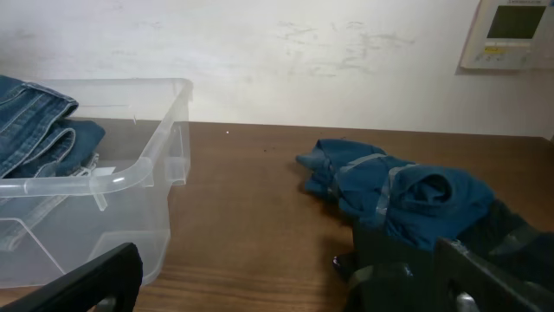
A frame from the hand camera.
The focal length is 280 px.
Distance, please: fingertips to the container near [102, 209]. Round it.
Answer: 18 centimetres
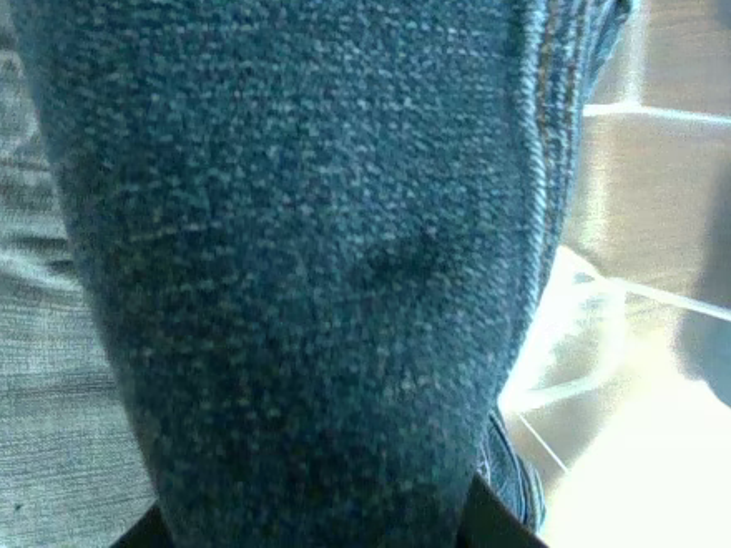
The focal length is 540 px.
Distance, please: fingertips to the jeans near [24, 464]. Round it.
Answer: 19 centimetres
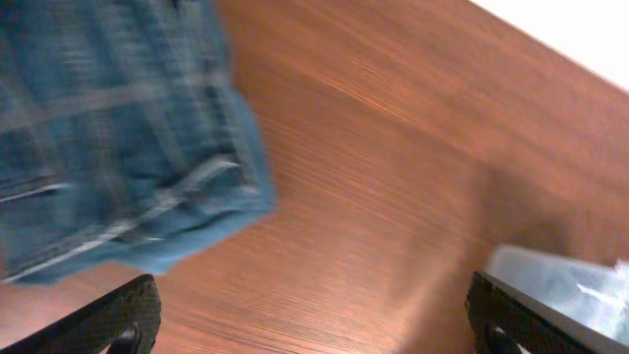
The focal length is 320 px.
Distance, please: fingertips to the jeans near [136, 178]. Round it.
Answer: 19 centimetres
